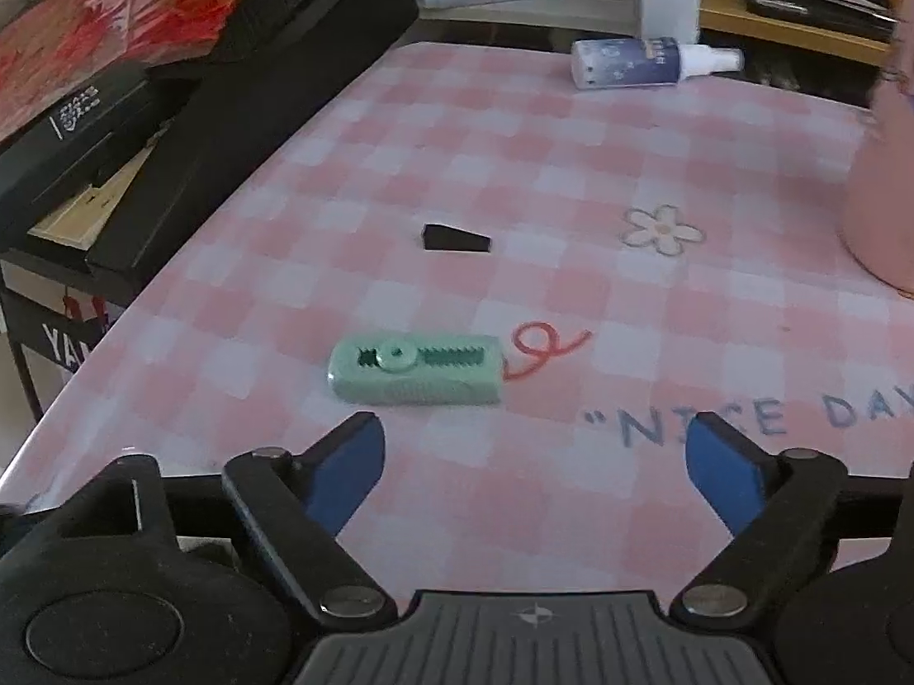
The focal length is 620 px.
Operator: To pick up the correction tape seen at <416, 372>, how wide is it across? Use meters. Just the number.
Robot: 0.027
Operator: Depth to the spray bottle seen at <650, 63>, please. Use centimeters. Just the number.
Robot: 38.4
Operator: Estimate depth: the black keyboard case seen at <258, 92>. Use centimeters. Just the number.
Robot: 35.0
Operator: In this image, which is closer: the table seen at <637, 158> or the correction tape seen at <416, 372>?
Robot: correction tape
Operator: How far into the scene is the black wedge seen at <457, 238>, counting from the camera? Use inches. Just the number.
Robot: 11.5
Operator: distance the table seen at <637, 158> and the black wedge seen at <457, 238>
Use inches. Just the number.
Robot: 4.6
